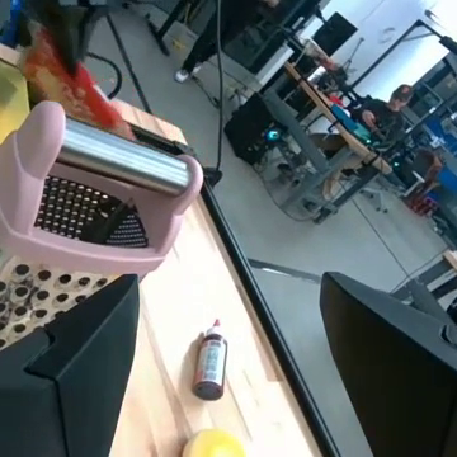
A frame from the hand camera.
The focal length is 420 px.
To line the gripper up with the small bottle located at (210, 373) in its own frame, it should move 0.1 centimetres left and 27.8 centimetres down.
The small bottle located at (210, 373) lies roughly 40.8 centimetres from the fingertips.
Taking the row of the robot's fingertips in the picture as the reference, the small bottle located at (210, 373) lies below it.
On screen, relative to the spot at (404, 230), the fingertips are lower.
